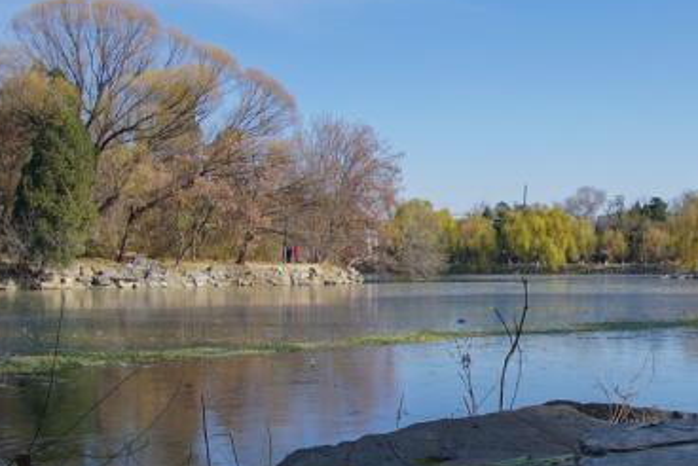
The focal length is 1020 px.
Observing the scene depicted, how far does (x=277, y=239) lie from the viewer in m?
51.9

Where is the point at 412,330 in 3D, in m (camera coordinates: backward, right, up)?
(-19.31, 1.20, -1.84)

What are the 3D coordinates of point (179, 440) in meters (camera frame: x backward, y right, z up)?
(-8.46, -1.41, -1.72)

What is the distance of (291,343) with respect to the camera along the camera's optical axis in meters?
16.6

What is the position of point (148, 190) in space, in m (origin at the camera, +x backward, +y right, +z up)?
(-45.35, -8.95, 1.91)

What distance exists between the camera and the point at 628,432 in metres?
2.46

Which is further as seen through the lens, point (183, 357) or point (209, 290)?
point (209, 290)

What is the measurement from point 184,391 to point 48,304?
17.3 m

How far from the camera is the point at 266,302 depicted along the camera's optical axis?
30.8 metres

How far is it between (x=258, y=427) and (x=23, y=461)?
5.63 meters

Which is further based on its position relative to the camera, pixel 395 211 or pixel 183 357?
pixel 395 211

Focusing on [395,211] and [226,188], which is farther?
[395,211]

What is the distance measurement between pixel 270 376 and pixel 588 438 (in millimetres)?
10467

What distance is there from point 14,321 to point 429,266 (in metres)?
40.3

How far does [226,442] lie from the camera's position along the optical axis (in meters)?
8.45

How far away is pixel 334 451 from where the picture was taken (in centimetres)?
497

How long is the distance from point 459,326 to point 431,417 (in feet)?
34.5

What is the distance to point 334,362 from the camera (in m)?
14.2

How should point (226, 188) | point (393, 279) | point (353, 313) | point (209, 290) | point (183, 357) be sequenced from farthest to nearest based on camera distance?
point (393, 279), point (226, 188), point (209, 290), point (353, 313), point (183, 357)

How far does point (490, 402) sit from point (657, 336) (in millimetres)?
8589

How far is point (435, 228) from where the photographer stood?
70595mm

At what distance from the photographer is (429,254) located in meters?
59.5

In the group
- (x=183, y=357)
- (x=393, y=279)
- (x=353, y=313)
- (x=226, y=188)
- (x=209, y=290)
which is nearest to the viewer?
(x=183, y=357)
